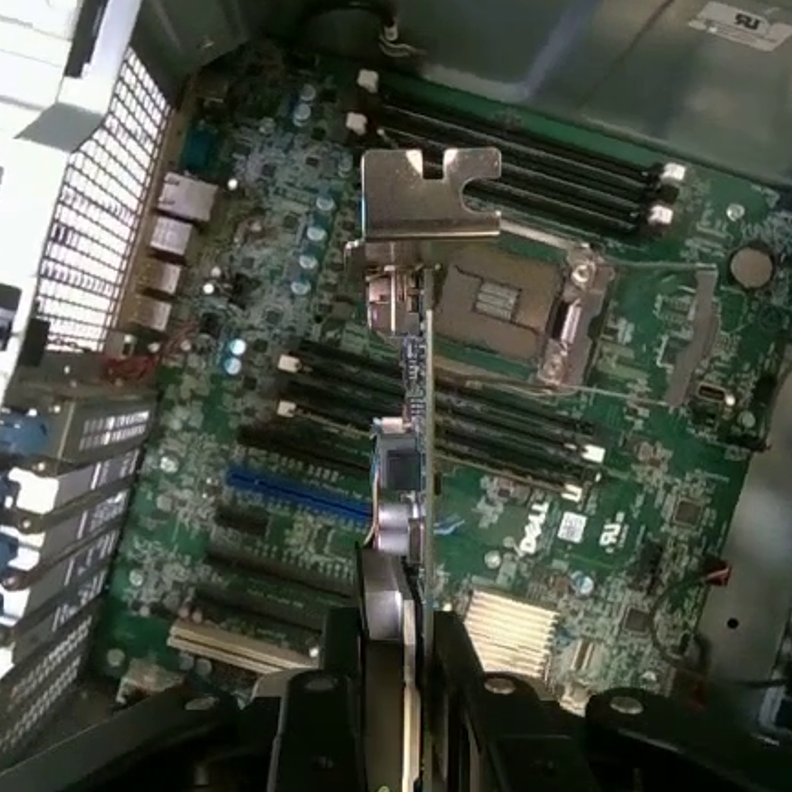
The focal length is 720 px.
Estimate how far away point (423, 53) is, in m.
0.325
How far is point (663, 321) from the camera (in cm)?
34.3
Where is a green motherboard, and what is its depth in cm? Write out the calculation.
Position in the image: (589, 489)
Edge pixels: (160, 354), (742, 488)
Span in pixels = sqrt((742 - 160)^2 + (488 - 354)^2) = 597 px
Physical span: about 28.8 cm
Depth = focal length * physical span / span in pixels = 720 * 28.8 / 597 = 34.7 cm
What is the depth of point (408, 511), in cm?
14.8
